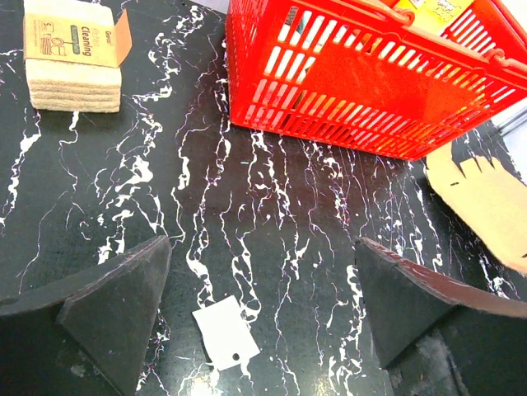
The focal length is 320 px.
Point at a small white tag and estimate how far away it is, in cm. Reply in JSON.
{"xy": [226, 334], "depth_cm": 34.1}
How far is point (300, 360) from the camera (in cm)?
36.1
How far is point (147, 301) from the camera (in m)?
0.123
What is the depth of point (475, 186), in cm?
67.8
